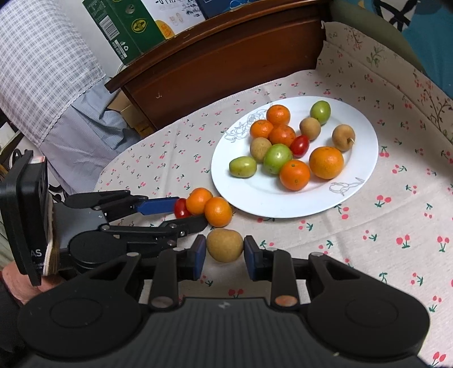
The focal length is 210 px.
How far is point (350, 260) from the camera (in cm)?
14.1
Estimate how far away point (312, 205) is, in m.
0.176
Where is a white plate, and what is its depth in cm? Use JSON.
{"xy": [260, 194], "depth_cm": 21.5}
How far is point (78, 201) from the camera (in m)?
0.190
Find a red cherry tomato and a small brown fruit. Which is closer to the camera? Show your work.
Red cherry tomato: pixel (299, 146), depth: about 21.8 cm
Small brown fruit: pixel (343, 136), depth: about 19.0 cm
Depths: 19.0 < 21.8
Closer: small brown fruit
